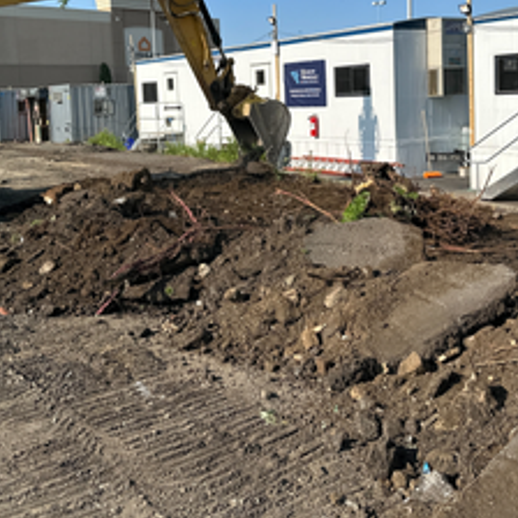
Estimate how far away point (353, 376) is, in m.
4.986
